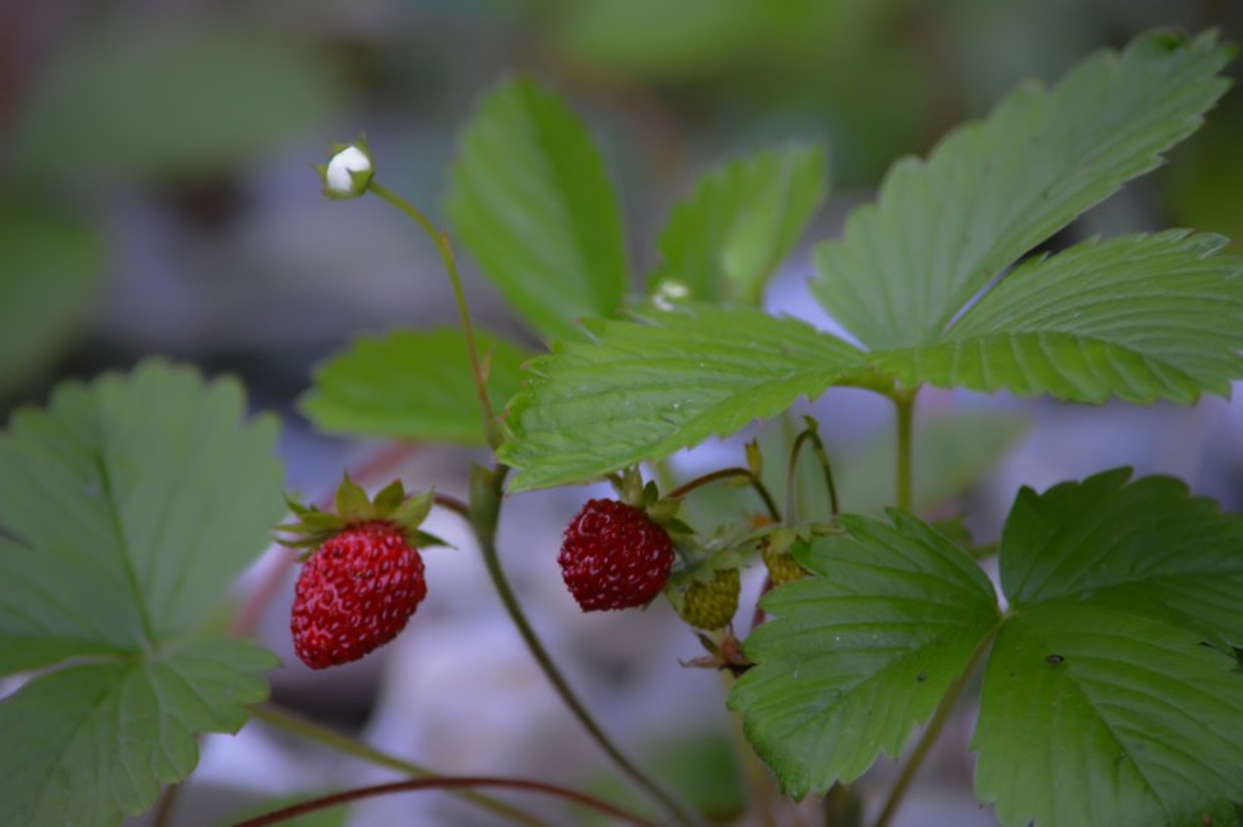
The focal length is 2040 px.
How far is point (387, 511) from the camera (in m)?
0.19
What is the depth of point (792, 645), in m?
0.18
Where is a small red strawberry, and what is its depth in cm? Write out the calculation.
Location: (356, 573)
Endpoints: (320, 668), (394, 482)
Size in pixels = √((394 − 320)² + (668 − 482)²) = 200 px
Physical size ≈ 1.9 cm
Distance from the camera = focal length × physical size / size in pixels = 2040 × 1.9 / 200 = 19.4 cm
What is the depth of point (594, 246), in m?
0.26
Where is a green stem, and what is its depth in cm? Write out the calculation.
Location: (457, 297)
Endpoints: (375, 182), (499, 443)
Size in pixels = √((499 − 375)² + (443 − 182)²) = 289 px
Physical size ≈ 2.6 cm
Distance from the camera = focal length × physical size / size in pixels = 2040 × 2.6 / 289 = 18.4 cm
